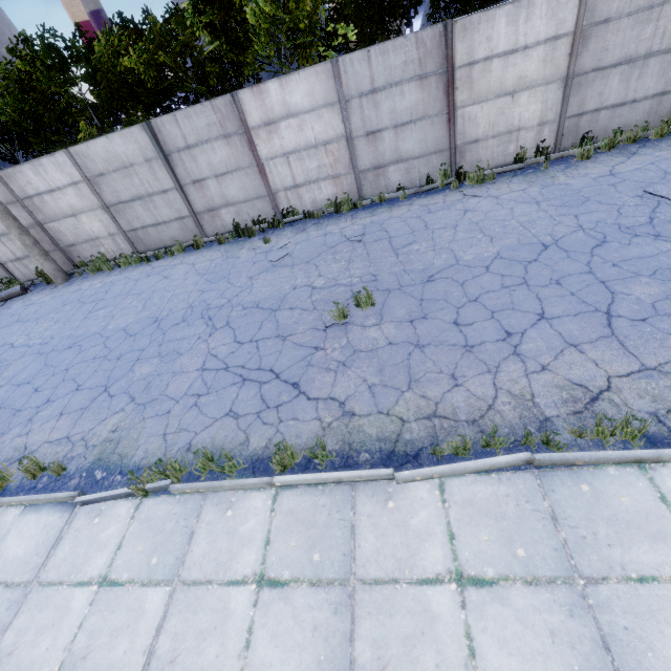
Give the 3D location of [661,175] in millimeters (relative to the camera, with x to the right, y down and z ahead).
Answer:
(7293, -3582, 7516)

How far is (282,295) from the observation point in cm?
782

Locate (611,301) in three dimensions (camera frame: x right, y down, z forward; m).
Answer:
(4.23, -0.52, 5.14)

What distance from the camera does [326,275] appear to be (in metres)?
8.00

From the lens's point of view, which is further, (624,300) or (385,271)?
(385,271)

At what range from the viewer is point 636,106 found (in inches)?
356

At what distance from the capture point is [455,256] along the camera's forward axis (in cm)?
719

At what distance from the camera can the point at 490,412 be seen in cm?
428

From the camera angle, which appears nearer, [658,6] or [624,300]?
[624,300]

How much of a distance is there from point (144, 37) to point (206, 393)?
1269 centimetres

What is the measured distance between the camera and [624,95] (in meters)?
8.89

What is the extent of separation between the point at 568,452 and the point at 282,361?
4.32 m

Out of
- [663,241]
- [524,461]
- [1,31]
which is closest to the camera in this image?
[524,461]

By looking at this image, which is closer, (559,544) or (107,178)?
(559,544)

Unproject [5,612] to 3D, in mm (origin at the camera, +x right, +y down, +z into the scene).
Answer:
(-3872, 3256, 3939)

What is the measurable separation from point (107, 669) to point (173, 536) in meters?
1.18

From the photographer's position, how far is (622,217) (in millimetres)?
6699

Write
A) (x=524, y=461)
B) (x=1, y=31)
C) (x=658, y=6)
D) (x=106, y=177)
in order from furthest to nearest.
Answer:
(x=1, y=31) > (x=106, y=177) > (x=658, y=6) > (x=524, y=461)

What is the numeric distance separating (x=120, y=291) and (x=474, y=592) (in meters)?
11.6

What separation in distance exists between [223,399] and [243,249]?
629cm

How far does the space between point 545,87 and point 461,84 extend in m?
2.20

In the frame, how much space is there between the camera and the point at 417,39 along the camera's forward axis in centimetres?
841

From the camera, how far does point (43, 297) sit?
12.0m
